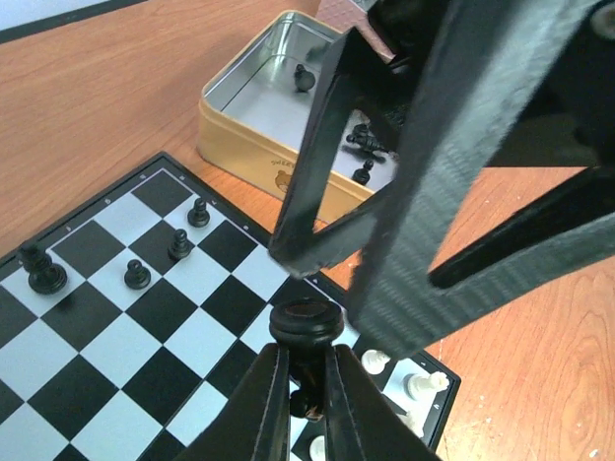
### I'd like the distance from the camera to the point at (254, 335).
24.7 cm.

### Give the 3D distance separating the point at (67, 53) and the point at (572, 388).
52.6 cm.

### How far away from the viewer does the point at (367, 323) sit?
6.9 cm.

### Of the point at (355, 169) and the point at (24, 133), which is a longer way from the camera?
The point at (355, 169).

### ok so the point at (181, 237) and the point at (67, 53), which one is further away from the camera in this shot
The point at (67, 53).

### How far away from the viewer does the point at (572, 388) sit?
31.5 cm.

